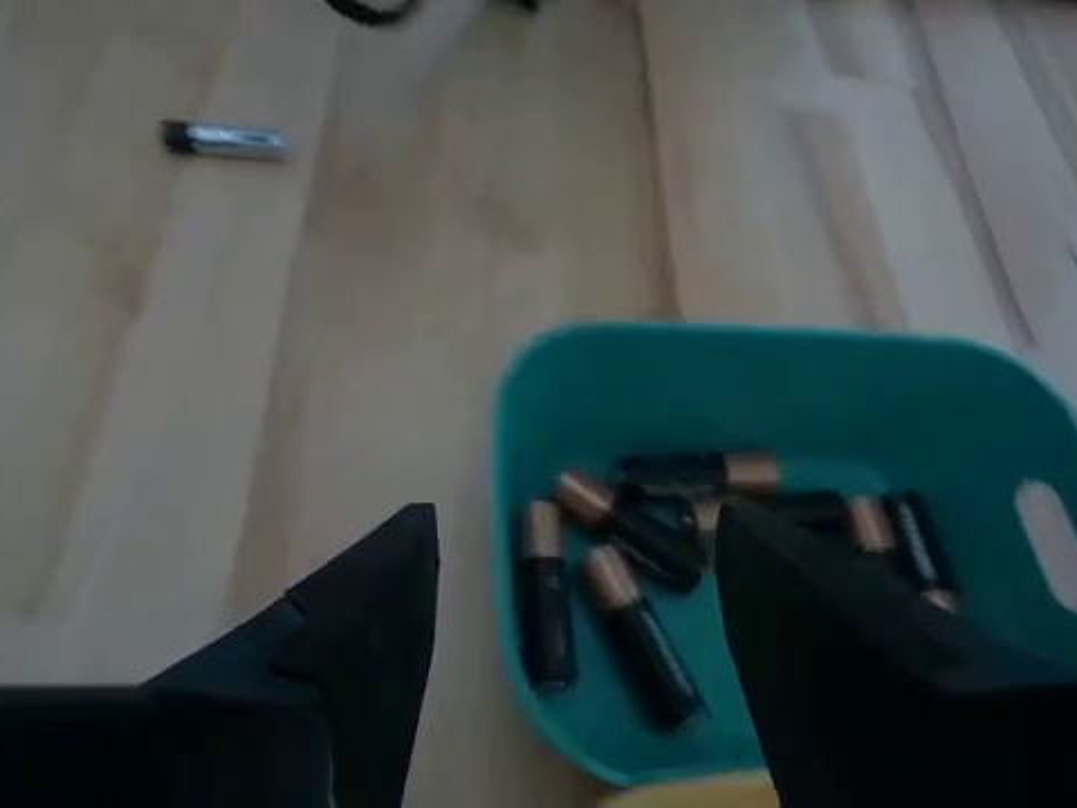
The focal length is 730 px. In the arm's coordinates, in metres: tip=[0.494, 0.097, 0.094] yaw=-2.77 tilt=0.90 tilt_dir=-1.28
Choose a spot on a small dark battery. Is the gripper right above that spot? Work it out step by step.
Small dark battery: pixel (541, 571)
Spot straight below the gripper: (494, 669)
Gap right in the picture ≈ 0.011 m
Gap up in the picture ≈ 0.023 m
Picture right, in the arm's axes = (cos(yaw), sin(yaw)) = (cos(-2.77), sin(-2.77)) = (-0.932, -0.363)
Picture up, in the arm's axes = (-sin(yaw), cos(yaw)) = (0.363, -0.932)
Move = gap right × picture right + gap up × picture up = 0.011 × (-0.932, -0.363) + 0.023 × (0.363, -0.932) = (-0.002, -0.025) m
New position = tip + move = (0.494, 0.097) + (-0.002, -0.025) = (0.492, 0.072) m
Length of the move = √((-0.002)² + (-0.025)²) = 0.025 m
Lined up (within 0.02 m)? 0.025 ≥ 0.02, so no
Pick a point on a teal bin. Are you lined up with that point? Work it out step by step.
Teal bin: pixel (921, 414)
Spot straight below the gripper: (494, 669)
Gap right in the picture ≈ 0.122 m
Gap up in the picture ≈ 0.067 m
Picture right, in the arm's axes = (cos(yaw), sin(yaw)) = (cos(-2.77), sin(-2.77)) = (-0.932, -0.363)
Picture up, in the arm's axes = (-sin(yaw), cos(yaw)) = (0.363, -0.932)
Move = gap right × picture right + gap up × picture up = 0.122 × (-0.932, -0.363) + 0.067 × (0.363, -0.932) = (-0.089, -0.107) m
New position = tip + move = (0.494, 0.097) + (-0.089, -0.107) = (0.405, -0.010) m
Length of the move = √((-0.089)² + (-0.107)²) = 0.139 m
Lined up (within 0.02 m)? 0.139 ≥ 0.02, so no
